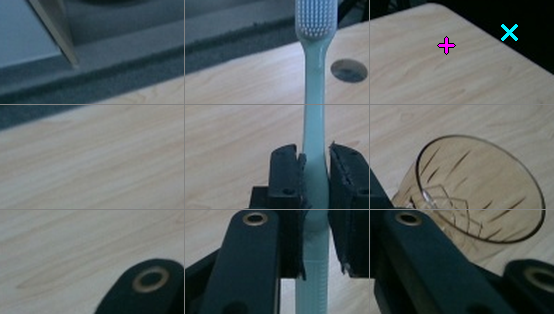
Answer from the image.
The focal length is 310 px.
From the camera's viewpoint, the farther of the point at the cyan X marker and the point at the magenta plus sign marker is the point at the cyan X marker.
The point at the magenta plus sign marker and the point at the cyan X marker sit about 933mm from each other.
